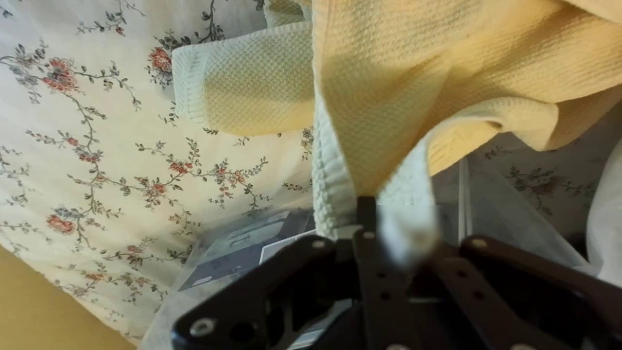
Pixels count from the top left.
Query: Which has the lower depth value, point x=244, y=201 or point x=382, y=199? Reply in plain English.
Result: Of point x=244, y=201 and point x=382, y=199, the camera is closer to point x=382, y=199.
Query: Are the camera and point x=152, y=144 more than 970 millimeters apart? (Y/N)
Result: N
Query: Point x=175, y=121: less than 1000 millimeters from camera? (Y/N)
Result: Y
Query: depth from camera for point x=215, y=187
Reply in plain English.
Result: The distance between the camera and point x=215, y=187 comes out to 546 millimeters.
Query: How far apart, point to point, are point x=382, y=199 and point x=175, y=121? Reply in plain English.
Result: Measured point to point, point x=382, y=199 and point x=175, y=121 are 381 millimeters apart.
